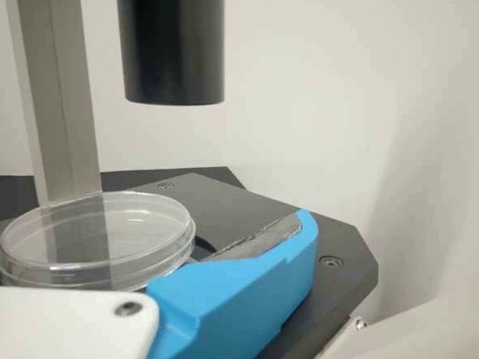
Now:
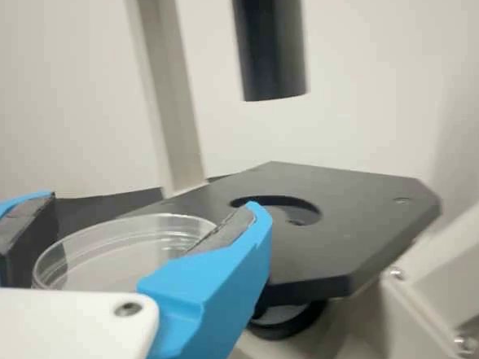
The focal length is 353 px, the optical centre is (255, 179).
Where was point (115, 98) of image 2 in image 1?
hidden
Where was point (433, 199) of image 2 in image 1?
[373, 260]
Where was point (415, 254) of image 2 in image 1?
[342, 357]
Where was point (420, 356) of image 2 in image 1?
out of view
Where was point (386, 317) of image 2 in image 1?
out of view
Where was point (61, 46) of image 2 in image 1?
out of view
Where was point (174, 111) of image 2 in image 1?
[59, 97]
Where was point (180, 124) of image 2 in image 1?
[67, 115]
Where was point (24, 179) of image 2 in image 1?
out of view
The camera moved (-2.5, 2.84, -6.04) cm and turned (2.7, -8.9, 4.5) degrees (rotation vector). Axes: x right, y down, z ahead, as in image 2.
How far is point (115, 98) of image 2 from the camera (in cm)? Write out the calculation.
In image 1: hidden, so can't triangulate
Estimated depth ≈ 92.3 cm
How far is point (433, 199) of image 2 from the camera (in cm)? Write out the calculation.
In image 1: (373, 260)
Lens distortion: small
Without the rotation = (373, 260) rotated by (-2.7, 8.9, -4.5) degrees = (447, 271)
Shift in y = 271 − 199 = 72 px
Pixels from centre = 271 − 179 = 92 px
Depth = (focal length × move down − pixels from centre × move ahead) / shift = (353 × 2.84 − 92 × (-6.04)) / 72 = (1002.52 − (-555.68)) / 72 = 1558.2 / 72 = 21.6 cm
